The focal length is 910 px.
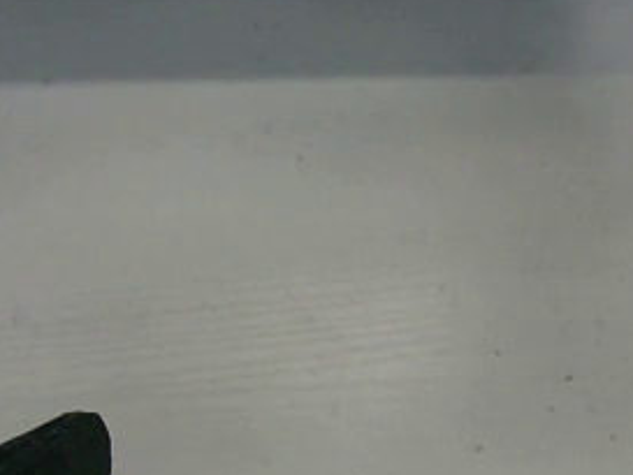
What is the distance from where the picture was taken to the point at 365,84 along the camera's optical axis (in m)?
0.390

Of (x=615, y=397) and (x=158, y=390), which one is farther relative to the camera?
(x=615, y=397)

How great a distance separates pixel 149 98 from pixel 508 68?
15.5 centimetres

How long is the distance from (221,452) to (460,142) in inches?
6.45

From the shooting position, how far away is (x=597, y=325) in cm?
37.7

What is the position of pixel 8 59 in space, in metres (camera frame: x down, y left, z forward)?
(-0.067, 0.116, 0.367)

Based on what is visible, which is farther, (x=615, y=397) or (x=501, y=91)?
(x=501, y=91)

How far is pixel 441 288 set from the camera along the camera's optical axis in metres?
0.371

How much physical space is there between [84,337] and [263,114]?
113 mm

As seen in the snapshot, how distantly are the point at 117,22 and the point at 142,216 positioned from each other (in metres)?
0.081

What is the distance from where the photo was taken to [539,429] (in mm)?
360

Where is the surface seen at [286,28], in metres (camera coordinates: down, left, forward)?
(-0.086, 0.011, 0.391)

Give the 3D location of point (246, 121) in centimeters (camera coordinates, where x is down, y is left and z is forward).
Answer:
(-4.6, 2.7, 37.6)

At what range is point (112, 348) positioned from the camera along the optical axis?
0.343 m

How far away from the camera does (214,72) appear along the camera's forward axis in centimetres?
38.0

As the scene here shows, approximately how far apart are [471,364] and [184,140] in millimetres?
145

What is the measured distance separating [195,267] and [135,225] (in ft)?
0.090

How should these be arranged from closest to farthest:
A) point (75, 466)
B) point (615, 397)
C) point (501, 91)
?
1. point (75, 466)
2. point (615, 397)
3. point (501, 91)

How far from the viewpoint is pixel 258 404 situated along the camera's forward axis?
345 mm

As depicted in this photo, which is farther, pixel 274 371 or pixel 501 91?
pixel 501 91

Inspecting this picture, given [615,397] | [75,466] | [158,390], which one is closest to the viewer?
[75,466]

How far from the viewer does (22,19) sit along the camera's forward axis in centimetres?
37.2

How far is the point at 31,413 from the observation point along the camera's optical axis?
33.2 centimetres
